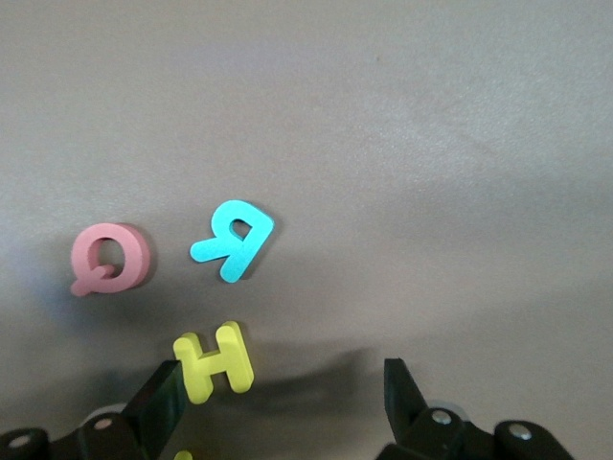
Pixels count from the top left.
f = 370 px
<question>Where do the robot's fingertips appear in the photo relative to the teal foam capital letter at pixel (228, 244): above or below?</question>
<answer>Below</answer>
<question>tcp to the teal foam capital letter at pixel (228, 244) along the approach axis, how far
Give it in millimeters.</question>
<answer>5 millimeters</answer>
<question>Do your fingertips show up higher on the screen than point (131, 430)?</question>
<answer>Yes</answer>
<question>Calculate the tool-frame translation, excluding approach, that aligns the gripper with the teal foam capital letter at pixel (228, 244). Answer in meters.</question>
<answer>Left 0.024 meters, up 0.054 meters</answer>
